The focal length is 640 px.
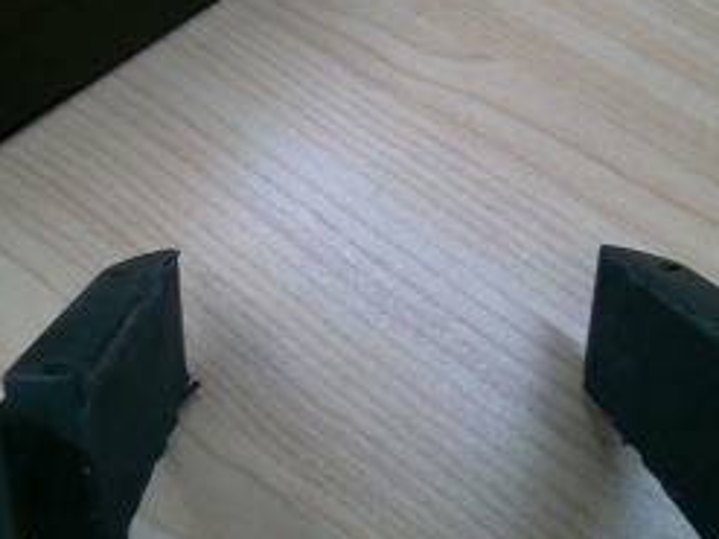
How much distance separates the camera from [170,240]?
0.381 ft

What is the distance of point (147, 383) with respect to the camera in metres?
0.07

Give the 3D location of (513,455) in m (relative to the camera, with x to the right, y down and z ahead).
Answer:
(0.024, 0.029, 0.100)

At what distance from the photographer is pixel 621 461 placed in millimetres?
101

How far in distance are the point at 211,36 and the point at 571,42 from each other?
0.08m

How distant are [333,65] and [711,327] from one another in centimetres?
9.7

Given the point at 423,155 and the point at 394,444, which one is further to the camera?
the point at 423,155

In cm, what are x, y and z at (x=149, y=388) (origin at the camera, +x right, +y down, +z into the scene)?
(-2.5, 1.4, 7.5)

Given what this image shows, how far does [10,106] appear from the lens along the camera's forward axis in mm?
121

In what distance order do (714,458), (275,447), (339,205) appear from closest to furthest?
(714,458), (275,447), (339,205)

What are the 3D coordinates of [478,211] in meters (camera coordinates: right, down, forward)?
(0.023, -0.011, 0.121)

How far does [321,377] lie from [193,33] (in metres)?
0.09

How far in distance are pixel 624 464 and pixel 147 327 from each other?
75 mm

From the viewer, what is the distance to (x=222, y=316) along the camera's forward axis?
0.359ft

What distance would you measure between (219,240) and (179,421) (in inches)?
1.32

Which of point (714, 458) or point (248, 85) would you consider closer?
point (714, 458)

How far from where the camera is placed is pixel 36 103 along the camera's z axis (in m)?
0.12

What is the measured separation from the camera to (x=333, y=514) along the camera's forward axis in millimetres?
95

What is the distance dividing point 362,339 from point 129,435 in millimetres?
48

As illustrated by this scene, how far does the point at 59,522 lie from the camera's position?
62mm

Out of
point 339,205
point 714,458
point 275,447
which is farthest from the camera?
point 339,205

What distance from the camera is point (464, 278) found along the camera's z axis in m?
0.12

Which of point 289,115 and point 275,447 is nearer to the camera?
point 275,447
